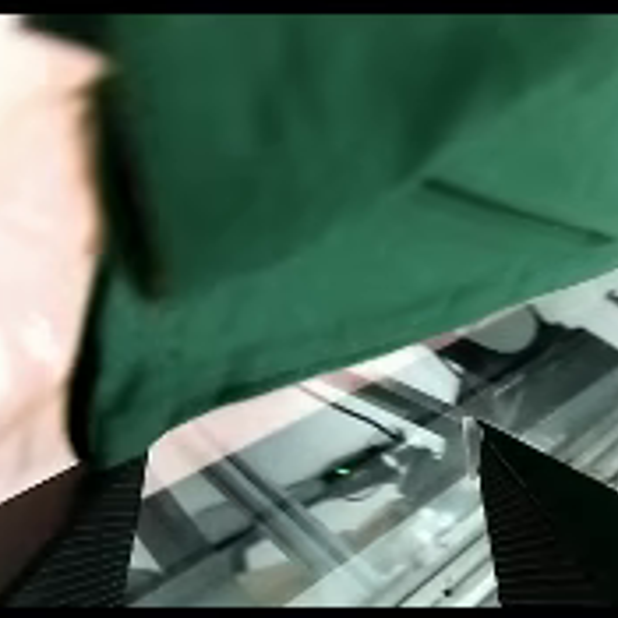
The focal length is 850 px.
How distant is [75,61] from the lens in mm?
137

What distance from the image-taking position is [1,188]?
0.141 metres

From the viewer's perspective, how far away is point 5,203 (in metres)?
0.143

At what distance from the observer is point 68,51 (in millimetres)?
135
